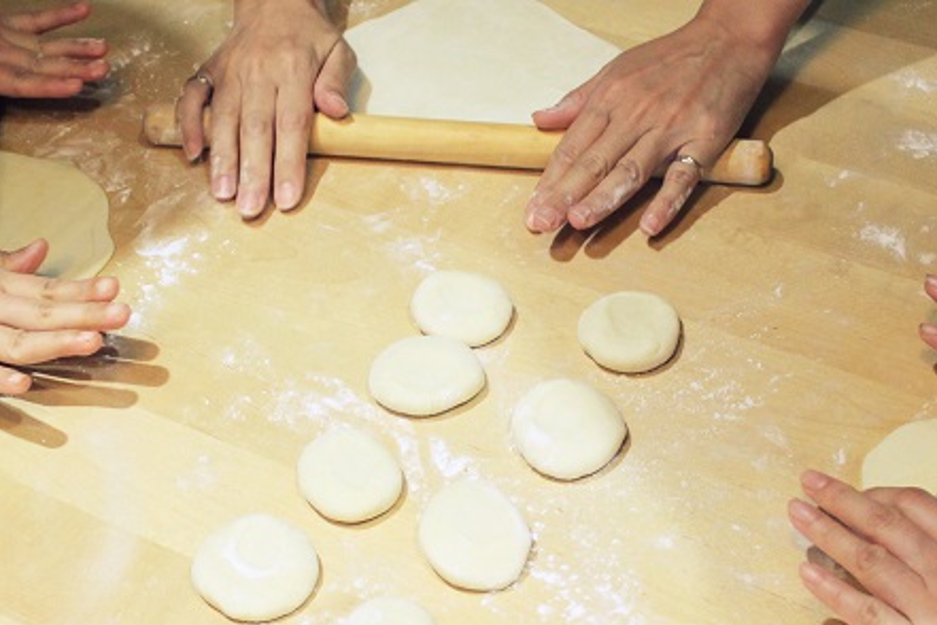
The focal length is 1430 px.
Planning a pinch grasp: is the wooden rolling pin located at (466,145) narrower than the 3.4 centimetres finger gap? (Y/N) Y
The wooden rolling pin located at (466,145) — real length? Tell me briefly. Probably 37.5 centimetres.
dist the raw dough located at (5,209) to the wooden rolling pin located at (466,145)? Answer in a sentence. That's roughly 28.1 centimetres.
